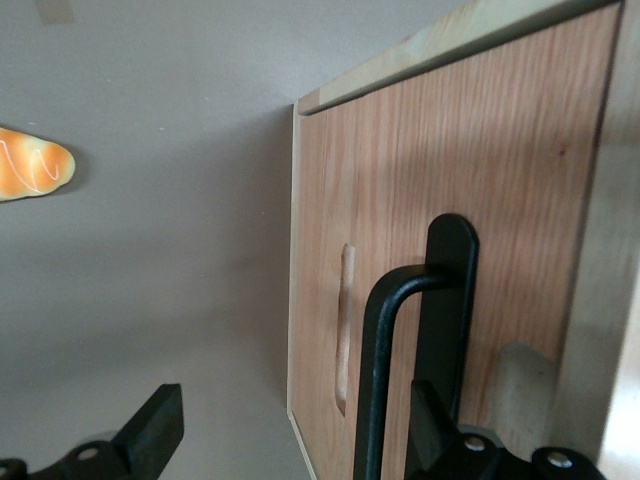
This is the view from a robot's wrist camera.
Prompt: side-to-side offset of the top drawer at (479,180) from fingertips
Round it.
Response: right by 0.07m

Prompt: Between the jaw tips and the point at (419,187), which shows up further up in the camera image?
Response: the point at (419,187)

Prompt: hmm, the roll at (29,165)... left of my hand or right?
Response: left

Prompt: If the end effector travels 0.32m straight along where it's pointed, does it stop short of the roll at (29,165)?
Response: no

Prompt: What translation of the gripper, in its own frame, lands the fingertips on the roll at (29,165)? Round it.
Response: left by 0.21m, up by 0.09m, forward by 0.15m

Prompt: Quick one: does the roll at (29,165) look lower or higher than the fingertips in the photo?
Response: higher

